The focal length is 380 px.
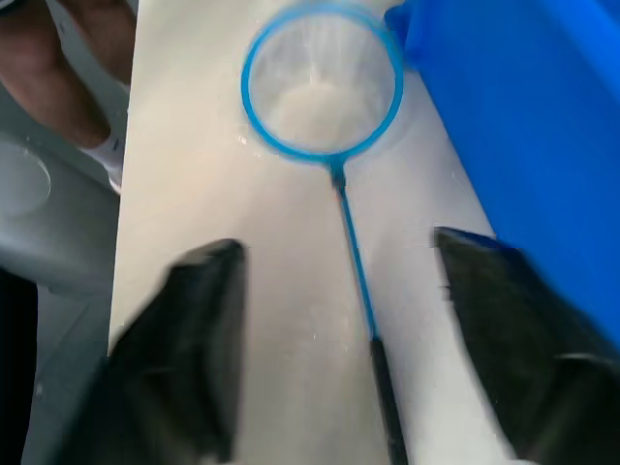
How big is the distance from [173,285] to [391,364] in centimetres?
9.3

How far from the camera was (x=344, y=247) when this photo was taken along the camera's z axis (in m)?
0.155

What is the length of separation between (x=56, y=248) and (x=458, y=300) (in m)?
0.293

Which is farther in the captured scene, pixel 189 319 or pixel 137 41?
pixel 137 41

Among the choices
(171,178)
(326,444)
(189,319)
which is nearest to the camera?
(189,319)

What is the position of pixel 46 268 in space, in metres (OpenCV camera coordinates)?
(-0.198, 0.030, 0.283)

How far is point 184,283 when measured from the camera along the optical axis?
69mm

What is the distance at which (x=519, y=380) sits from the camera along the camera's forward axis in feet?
0.214

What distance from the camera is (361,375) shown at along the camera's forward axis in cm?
13.4

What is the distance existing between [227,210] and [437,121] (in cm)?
10.9

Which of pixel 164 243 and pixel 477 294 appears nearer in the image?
pixel 477 294

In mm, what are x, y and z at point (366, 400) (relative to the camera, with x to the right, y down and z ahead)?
(20, 59, 130)

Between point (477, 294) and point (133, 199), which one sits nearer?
point (477, 294)

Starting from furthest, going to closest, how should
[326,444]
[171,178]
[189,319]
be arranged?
[171,178] > [326,444] > [189,319]

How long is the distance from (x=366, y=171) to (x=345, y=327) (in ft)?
0.229

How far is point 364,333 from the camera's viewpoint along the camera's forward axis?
0.140 m

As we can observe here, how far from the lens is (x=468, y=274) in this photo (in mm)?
82

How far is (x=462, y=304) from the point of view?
86 millimetres

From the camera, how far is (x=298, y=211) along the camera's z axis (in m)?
0.163

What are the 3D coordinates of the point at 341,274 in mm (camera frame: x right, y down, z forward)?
(12, 18, 150)

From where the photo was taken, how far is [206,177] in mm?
174
